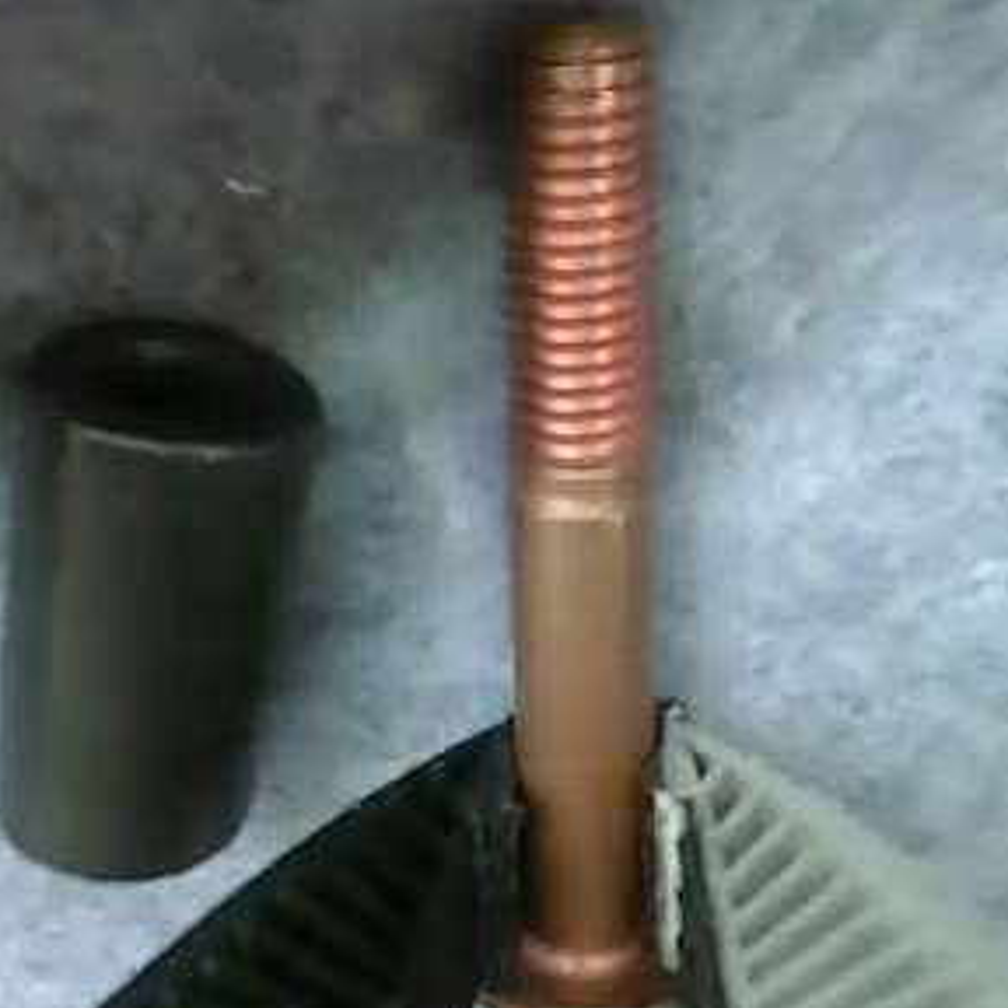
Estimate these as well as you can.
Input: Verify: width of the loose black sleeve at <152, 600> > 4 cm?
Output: No.
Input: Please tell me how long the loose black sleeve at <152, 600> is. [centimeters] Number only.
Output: 3.8
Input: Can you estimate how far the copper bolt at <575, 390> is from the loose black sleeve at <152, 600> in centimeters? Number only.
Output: 2.9
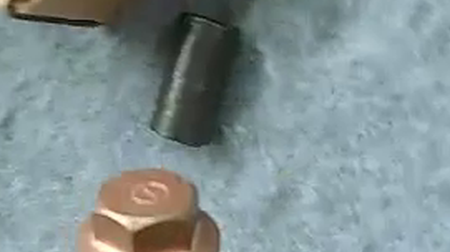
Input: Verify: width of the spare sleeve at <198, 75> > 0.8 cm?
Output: Yes.
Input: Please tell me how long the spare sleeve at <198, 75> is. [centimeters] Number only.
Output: 3.5
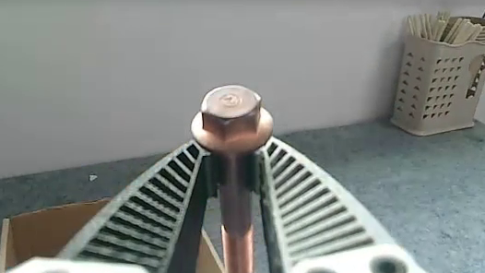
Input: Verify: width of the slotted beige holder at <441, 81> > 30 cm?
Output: No.
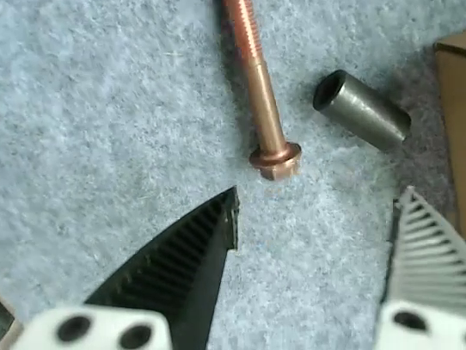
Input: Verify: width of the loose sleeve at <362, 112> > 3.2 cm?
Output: No.
